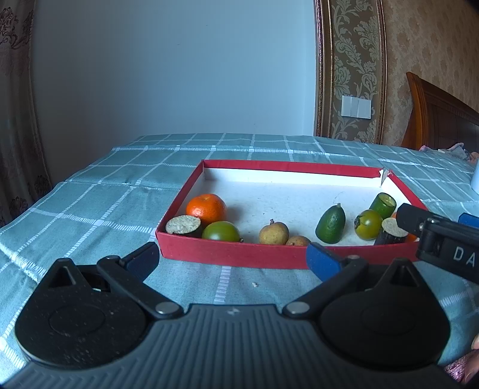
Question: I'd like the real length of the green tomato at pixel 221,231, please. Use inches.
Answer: Estimated 1.2 in.

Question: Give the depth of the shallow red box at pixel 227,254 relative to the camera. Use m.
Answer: Somewhere near 0.187 m.

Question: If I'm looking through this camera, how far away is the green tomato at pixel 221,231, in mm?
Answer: It's roughly 194 mm from the lens.

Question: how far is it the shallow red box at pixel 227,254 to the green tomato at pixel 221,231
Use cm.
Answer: My estimate is 2.1 cm.

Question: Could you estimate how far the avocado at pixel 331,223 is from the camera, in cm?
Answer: Roughly 21.1 cm from the viewpoint.

